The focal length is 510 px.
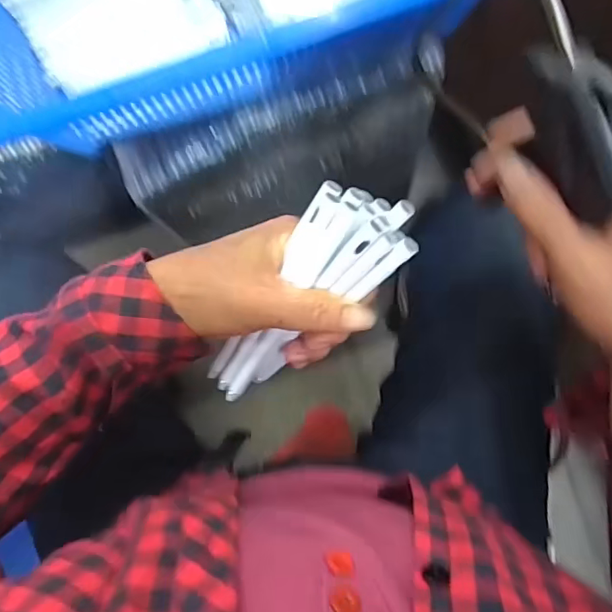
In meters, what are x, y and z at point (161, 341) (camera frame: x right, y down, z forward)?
(-0.076, 0.018, 0.269)

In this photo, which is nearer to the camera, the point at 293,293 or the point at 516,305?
the point at 293,293

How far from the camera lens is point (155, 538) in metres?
0.238

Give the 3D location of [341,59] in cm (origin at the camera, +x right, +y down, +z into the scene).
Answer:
(3.3, -22.6, 46.2)

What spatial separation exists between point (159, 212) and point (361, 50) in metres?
0.264

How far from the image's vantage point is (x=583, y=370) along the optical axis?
34.3 cm

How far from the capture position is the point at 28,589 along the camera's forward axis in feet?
0.699

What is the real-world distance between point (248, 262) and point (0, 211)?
76.1cm

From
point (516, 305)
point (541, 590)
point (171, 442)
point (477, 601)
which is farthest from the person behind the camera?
point (171, 442)

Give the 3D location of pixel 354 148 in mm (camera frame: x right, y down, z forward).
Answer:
(57, -188, 602)

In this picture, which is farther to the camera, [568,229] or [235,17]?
[235,17]

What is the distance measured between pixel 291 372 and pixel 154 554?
59.7 centimetres

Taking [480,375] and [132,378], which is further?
[480,375]

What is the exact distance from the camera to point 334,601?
0.713 feet

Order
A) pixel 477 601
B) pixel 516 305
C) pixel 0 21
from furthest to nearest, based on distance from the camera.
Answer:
pixel 0 21, pixel 516 305, pixel 477 601

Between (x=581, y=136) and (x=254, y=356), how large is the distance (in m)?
0.190

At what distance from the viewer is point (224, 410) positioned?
32.17 inches

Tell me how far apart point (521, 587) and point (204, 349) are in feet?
0.630

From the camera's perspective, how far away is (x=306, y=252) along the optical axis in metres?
0.251

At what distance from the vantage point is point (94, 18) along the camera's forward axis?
0.428 m

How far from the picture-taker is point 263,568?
23.1 cm

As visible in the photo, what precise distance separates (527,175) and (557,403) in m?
0.201

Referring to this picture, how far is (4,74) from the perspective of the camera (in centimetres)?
39.5
